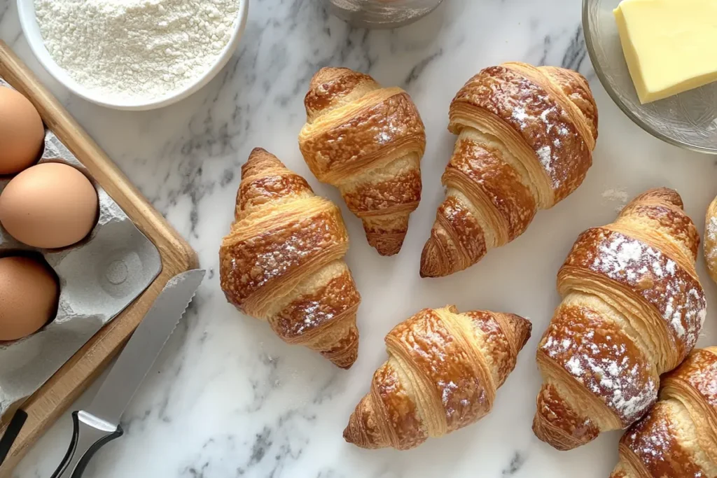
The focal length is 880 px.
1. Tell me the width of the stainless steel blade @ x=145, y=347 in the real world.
0.019 m
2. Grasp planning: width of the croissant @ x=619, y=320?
0.082 m
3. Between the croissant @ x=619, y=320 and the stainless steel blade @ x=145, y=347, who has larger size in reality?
the croissant
